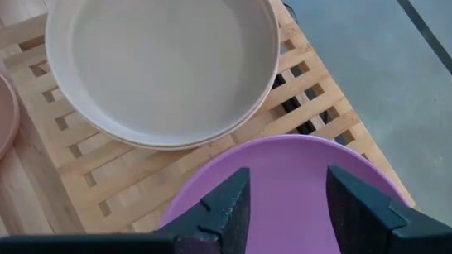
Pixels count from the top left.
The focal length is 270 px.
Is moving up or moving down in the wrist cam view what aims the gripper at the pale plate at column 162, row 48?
Up.
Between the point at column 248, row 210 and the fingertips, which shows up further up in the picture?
The fingertips.
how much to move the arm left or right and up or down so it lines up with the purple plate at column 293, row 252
Right: 12mm, then down: 94mm.
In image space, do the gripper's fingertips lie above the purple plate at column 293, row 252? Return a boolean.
True.
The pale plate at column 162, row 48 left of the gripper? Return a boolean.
True
